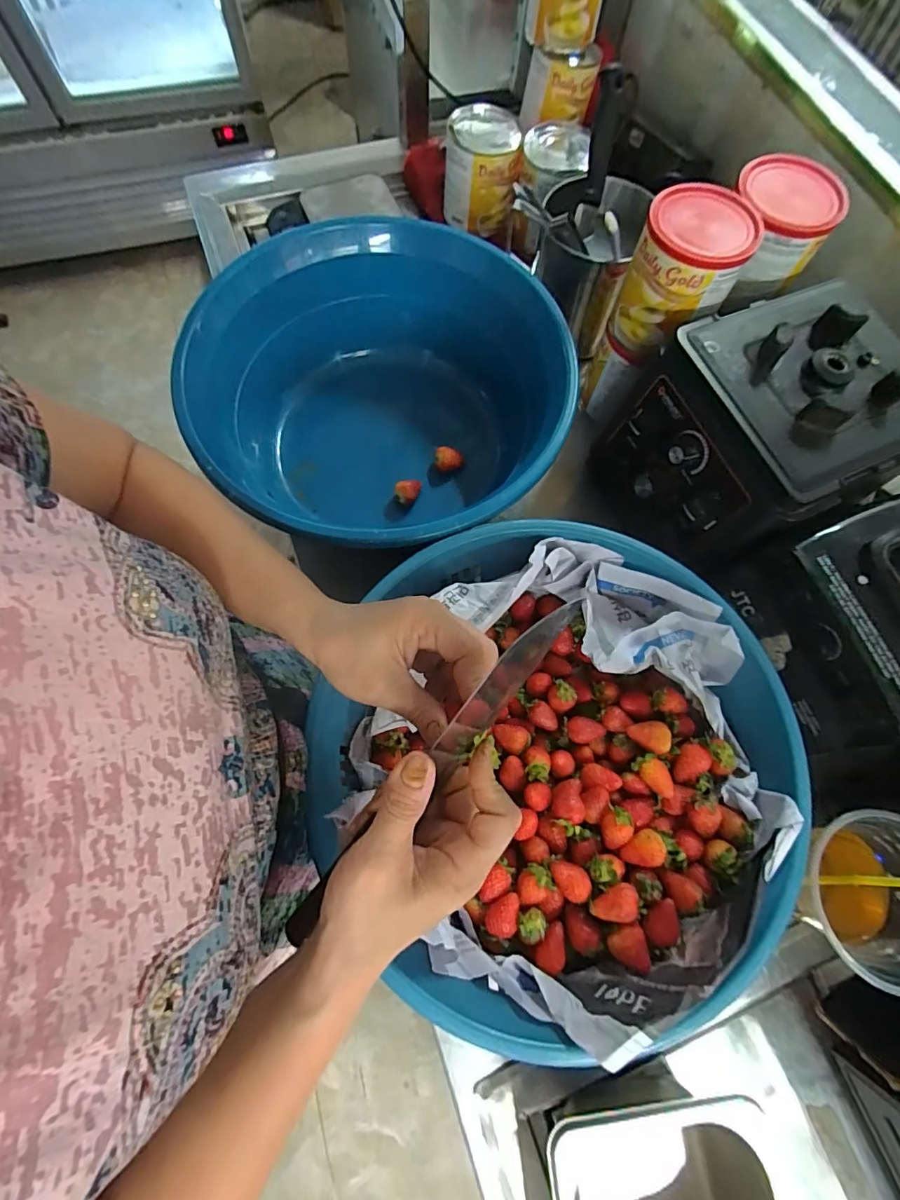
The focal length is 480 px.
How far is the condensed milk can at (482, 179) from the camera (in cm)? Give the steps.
Opposite edges: (488, 103), (471, 233)
True span ≈ 18.2 cm
Apparent span = √((488 - 471)² + (233 - 103)²) = 131 px
Depth = focal length · true span / apparent span = 480 · 18.2 / 131 = 66.7 cm
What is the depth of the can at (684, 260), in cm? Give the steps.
Opposite edges: (700, 183), (635, 360)
True span ≈ 18.6 cm
Apparent span = √((700 - 635)² + (360 - 183)²) = 189 px
Depth = focal length · true span / apparent span = 480 · 18.6 / 189 = 47.2 cm
